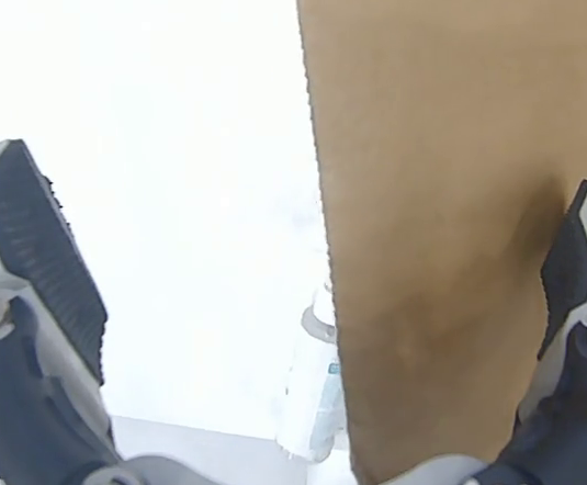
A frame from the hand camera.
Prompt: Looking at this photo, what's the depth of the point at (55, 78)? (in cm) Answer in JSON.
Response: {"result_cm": 33.9}

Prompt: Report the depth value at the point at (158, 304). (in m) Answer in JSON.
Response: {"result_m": 0.380}

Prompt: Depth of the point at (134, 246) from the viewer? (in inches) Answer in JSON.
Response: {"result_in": 14.5}

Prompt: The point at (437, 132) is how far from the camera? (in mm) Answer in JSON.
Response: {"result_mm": 111}

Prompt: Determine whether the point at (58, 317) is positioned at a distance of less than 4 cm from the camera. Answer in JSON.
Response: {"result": false}

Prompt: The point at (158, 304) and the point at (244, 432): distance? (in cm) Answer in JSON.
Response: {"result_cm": 11.3}

